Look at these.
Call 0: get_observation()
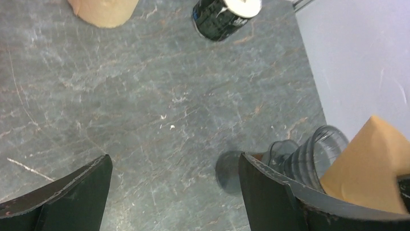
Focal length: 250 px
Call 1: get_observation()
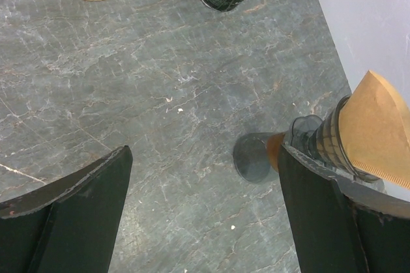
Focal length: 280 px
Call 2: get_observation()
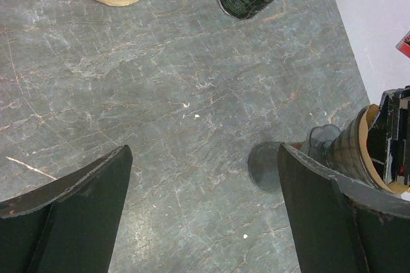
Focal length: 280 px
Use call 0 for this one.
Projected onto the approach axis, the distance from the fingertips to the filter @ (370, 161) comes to 62 mm.
